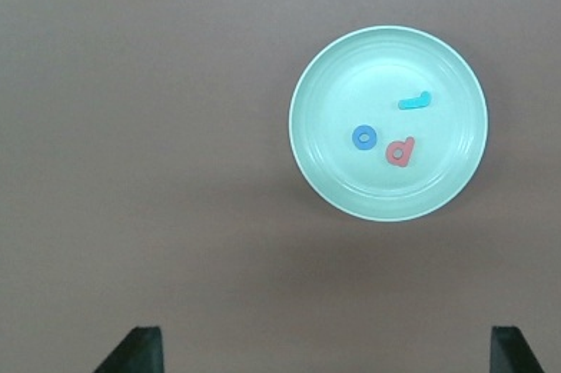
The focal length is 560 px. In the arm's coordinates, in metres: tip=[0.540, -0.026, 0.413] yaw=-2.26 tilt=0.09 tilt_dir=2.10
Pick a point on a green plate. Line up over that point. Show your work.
Green plate: at (389, 105)
Going straight down, the gripper lands at: (365, 121)
Offset right in the image ≈ 0.026 m
Offset up in the image ≈ 0.016 m
Image right, in the arm's axes = (cos(yaw), sin(yaw)) = (cos(-2.26), sin(-2.26)) = (-0.636, -0.772)
Image up, in the arm's axes = (-sin(yaw), cos(yaw)) = (0.772, -0.636)
Move = offset right * image right + offset up * image up = 0.026 * (-0.636, -0.772) + 0.016 * (0.772, -0.636) = (-0.004, -0.030) m
New position = tip + move = (0.540, -0.026) + (-0.004, -0.030) = (0.536, -0.056) m
Distance to move = sqrt((-0.004)^2 + (-0.030)^2) = 0.030 m
Lined up before the move (within 0.02 m)? 0.030 >= 0.02, so no
